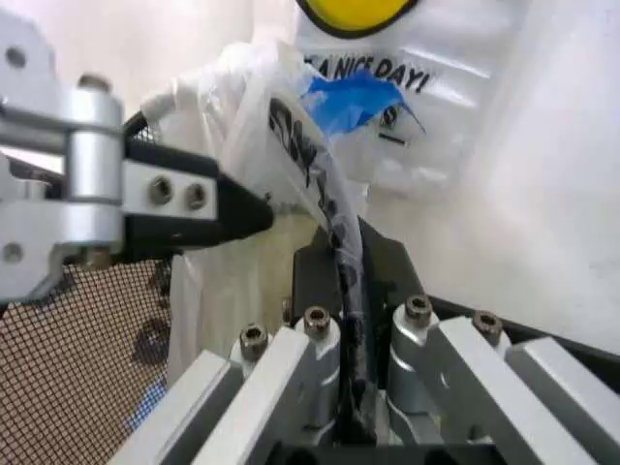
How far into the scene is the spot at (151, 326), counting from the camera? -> The distance from the camera to the spot at (151, 326) is 48.3 cm.
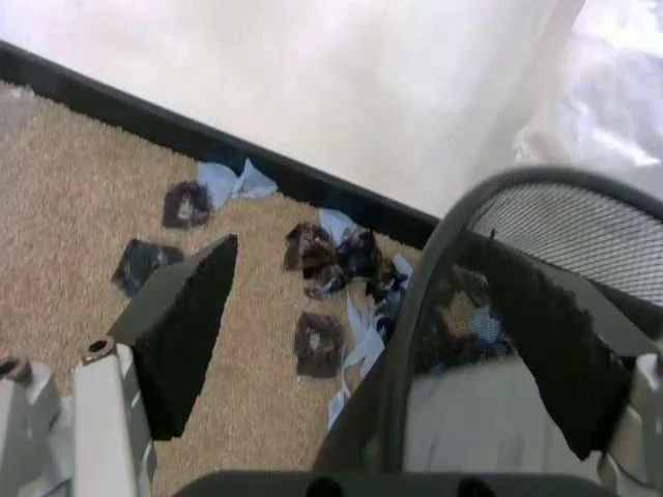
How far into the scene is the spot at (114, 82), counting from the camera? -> The distance from the camera to the spot at (114, 82) is 43.5 cm.
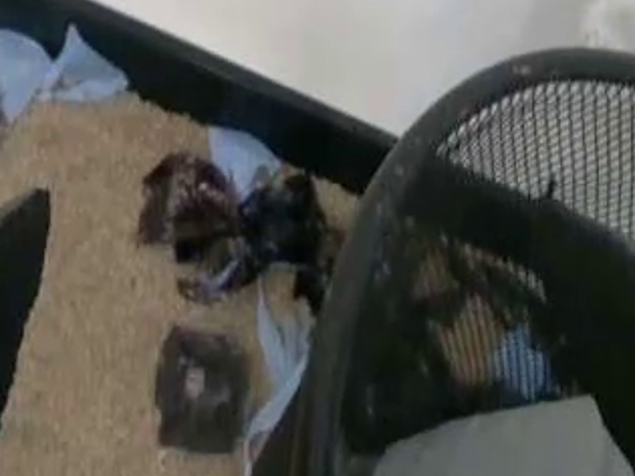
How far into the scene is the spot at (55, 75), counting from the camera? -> The distance from the camera to the spot at (55, 75) is 44.2 cm.
